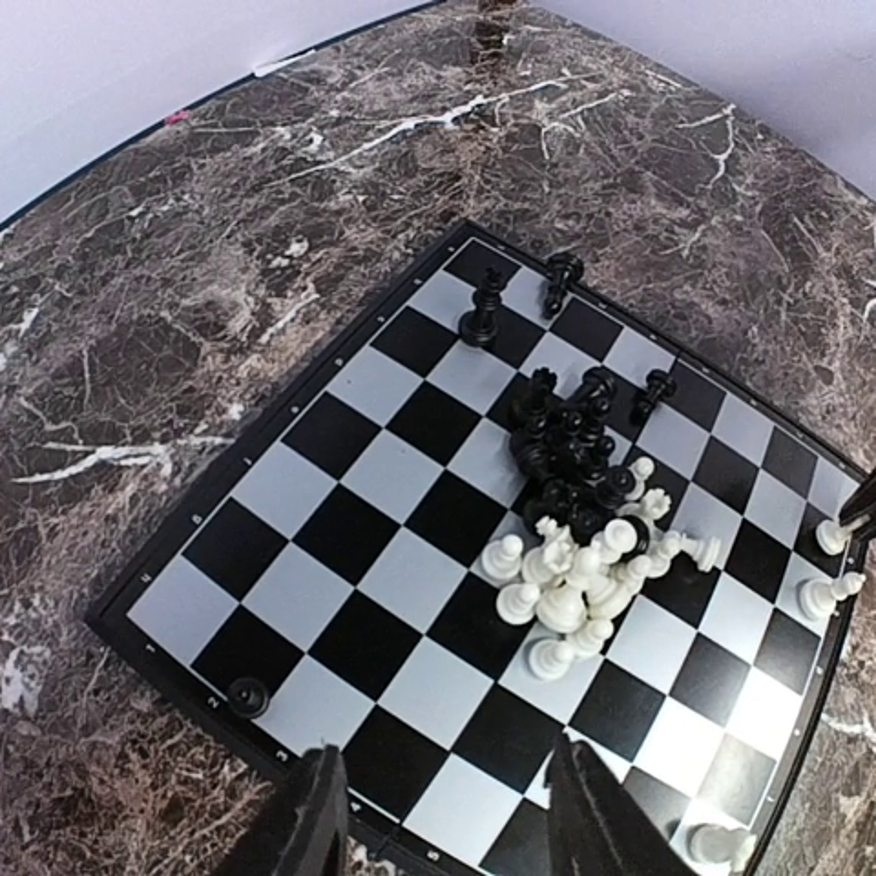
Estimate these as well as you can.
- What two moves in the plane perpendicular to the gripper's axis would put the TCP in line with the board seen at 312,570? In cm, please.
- Left by 4.9 cm; down by 5.4 cm
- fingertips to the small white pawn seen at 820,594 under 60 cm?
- Yes
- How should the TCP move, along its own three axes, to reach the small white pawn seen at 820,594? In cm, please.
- Right by 17.4 cm; down by 7.6 cm; forward by 13.2 cm
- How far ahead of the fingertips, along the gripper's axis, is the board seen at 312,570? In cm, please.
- 13.2 cm
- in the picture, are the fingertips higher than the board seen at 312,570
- No
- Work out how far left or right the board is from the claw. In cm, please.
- Left by 4.9 cm
